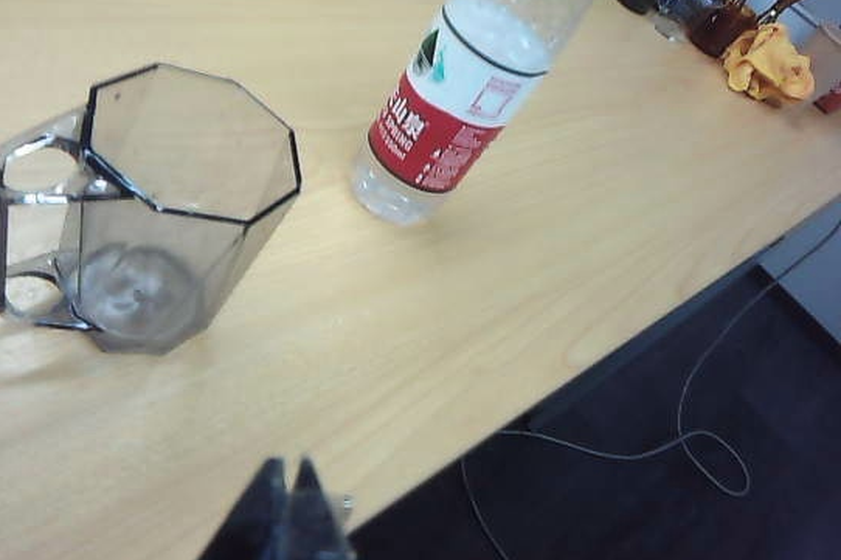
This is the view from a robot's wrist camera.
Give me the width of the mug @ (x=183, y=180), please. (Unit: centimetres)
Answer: Probably around 9.2 cm.
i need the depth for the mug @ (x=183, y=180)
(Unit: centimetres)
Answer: The camera is 30.1 cm from the mug @ (x=183, y=180).
